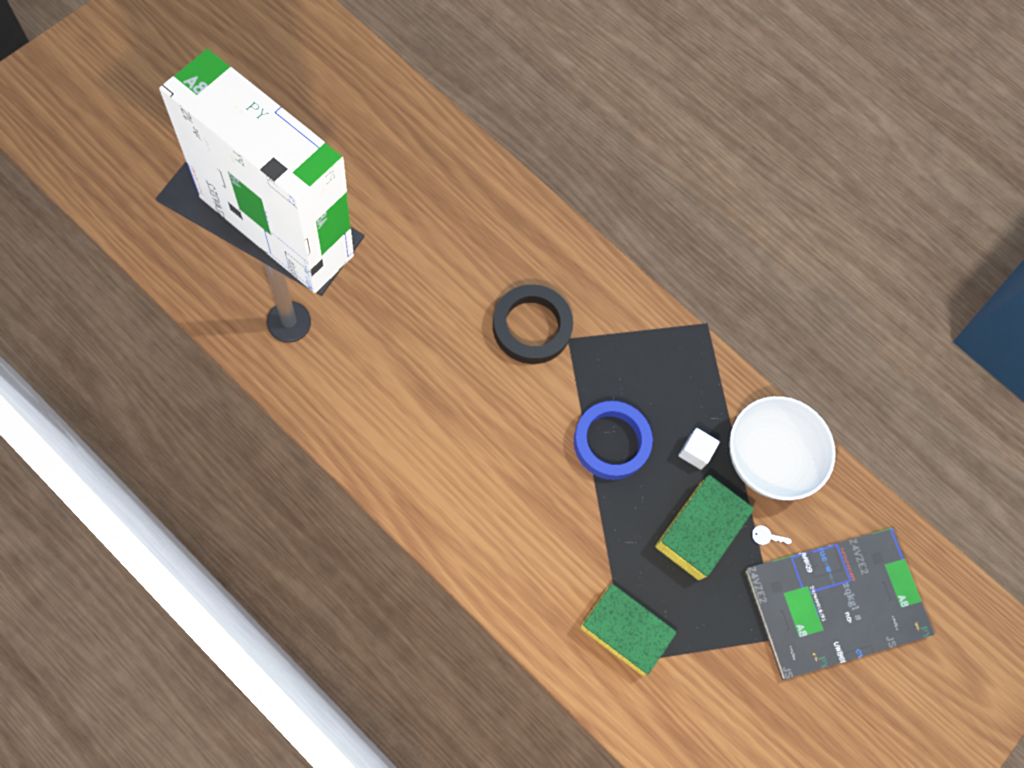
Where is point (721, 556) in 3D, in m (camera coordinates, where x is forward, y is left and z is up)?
(1.344, -0.271, -0.223)

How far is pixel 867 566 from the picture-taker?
138.6cm

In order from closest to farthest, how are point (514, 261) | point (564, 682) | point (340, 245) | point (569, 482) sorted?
point (340, 245) < point (564, 682) < point (569, 482) < point (514, 261)

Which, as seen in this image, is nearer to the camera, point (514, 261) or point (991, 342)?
point (514, 261)

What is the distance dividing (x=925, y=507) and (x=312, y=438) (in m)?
1.519

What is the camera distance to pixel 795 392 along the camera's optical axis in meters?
2.374

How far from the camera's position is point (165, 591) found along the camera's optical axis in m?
0.799

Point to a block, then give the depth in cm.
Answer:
[698,448], 139.4 cm

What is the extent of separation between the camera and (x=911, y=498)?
2316mm

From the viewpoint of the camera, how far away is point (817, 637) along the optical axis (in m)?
1.348

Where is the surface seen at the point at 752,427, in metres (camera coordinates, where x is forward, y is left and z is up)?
(1.436, -0.333, -0.060)

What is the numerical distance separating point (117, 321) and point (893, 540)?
5.476 ft

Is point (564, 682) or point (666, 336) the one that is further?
point (666, 336)

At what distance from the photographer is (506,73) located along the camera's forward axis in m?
2.587

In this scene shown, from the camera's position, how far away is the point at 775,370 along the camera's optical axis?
238.8 cm

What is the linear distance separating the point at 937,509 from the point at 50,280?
2.030 meters

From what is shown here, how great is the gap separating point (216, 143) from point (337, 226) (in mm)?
145

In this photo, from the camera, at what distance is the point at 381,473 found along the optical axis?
137.9 cm
